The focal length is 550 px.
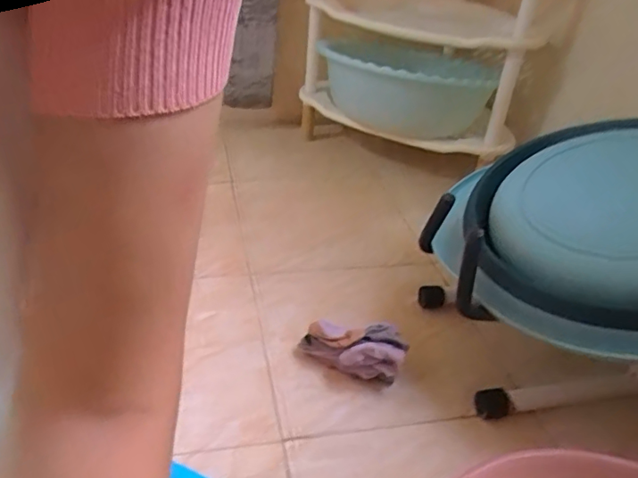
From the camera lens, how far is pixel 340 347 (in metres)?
0.656

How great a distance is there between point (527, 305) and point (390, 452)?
0.211m

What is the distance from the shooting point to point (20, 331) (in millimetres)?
231

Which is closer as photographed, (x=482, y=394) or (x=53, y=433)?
(x=53, y=433)

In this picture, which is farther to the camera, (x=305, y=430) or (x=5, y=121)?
(x=305, y=430)

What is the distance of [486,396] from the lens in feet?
2.069

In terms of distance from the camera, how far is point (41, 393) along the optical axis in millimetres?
227

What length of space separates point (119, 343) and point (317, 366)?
1.582 ft

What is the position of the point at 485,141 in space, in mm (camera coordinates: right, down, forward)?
(313, -183, 1031)

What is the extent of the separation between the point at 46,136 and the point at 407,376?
0.566 metres

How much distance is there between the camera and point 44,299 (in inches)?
8.77

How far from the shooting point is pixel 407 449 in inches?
23.13

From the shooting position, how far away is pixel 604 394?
0.710 meters

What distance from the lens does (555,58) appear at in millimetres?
939

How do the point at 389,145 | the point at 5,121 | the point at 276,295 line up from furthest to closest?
the point at 389,145 > the point at 276,295 > the point at 5,121

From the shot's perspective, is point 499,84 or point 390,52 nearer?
point 499,84

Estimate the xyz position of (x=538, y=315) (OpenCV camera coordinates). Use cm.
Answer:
(21.9, 7.6, 54.9)

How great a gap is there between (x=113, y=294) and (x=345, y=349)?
0.462 meters

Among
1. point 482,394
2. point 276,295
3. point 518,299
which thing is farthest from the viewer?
point 276,295

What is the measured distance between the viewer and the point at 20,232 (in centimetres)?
21.9

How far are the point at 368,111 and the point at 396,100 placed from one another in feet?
0.218

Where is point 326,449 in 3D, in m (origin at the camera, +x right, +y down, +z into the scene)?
(0.008, 0.224, 0.584)

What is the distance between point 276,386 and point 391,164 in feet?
2.227
